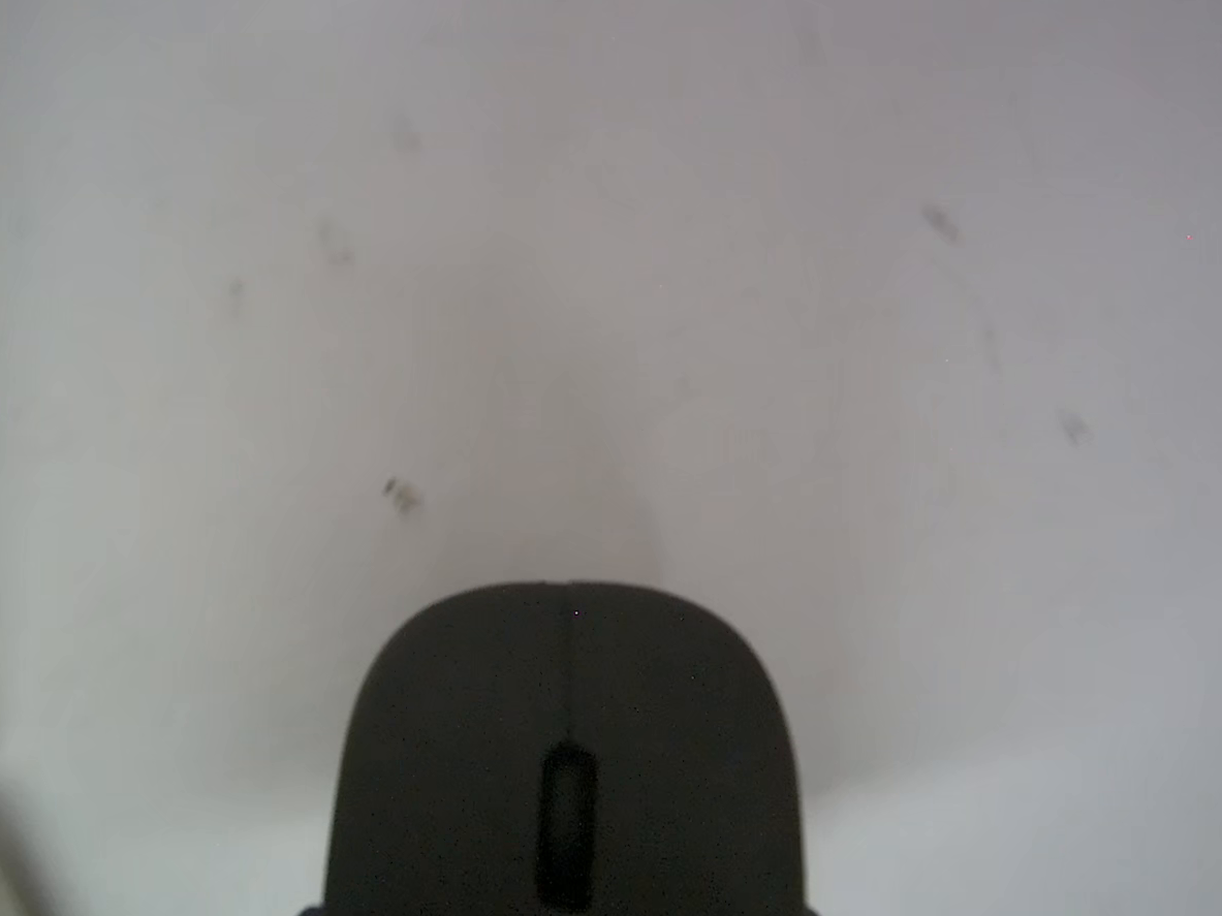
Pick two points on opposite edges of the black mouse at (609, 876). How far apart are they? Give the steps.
Actual size: about 5.3 cm
Endpoints: (326, 876), (802, 876)
Size in the image = 802 - 326 = 476 px
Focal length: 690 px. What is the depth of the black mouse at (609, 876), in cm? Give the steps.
Depth = focal length * actual size / size in the image = 690 * 5.3 / 476 = 7.7 cm
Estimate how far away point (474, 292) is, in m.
0.108
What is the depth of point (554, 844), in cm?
7.7
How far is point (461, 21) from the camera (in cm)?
10.5
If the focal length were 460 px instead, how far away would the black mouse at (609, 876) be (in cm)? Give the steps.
Depth = focal length * actual size / size in the image = 460 * 5.3 / 476 = 5.1 cm
